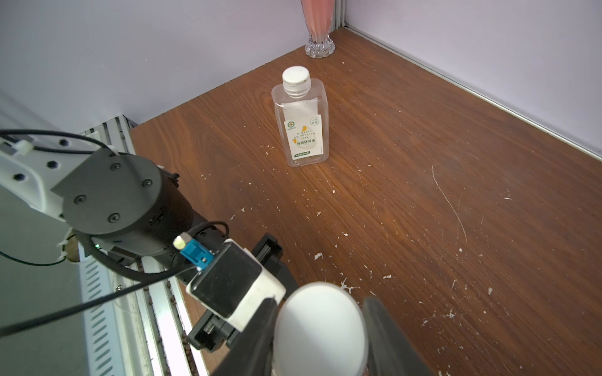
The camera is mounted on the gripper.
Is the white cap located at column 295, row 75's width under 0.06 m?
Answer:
yes
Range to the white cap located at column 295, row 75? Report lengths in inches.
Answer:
11.9 in
